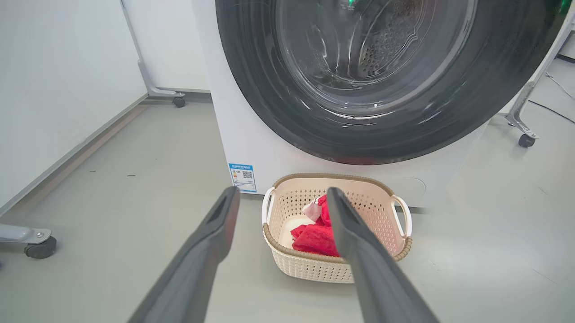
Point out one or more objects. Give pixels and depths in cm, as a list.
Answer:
- basket [315, 269]: 38.4 cm
- white wall panel [54, 89]: 66.6 cm

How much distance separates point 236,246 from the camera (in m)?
0.53

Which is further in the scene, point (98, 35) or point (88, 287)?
point (98, 35)

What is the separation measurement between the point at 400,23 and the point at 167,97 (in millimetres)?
1234

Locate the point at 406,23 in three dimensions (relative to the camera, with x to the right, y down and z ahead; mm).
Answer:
(202, -227, 366)

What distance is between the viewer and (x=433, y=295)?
44.5 cm

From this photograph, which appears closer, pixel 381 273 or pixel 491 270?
pixel 381 273

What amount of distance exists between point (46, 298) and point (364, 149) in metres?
0.73

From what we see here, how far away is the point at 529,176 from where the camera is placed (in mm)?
740

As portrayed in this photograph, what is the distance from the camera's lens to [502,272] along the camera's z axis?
48.0cm

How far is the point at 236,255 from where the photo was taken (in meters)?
0.51

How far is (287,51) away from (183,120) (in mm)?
800

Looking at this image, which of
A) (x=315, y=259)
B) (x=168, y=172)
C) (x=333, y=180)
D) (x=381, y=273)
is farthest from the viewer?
(x=168, y=172)

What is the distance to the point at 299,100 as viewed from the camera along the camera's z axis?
435mm

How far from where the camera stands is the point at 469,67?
33.1cm

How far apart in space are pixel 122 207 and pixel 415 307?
776 millimetres

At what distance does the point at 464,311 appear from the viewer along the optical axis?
42.2cm

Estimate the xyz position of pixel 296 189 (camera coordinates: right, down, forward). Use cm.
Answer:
(2.3, 7.9, 54.7)
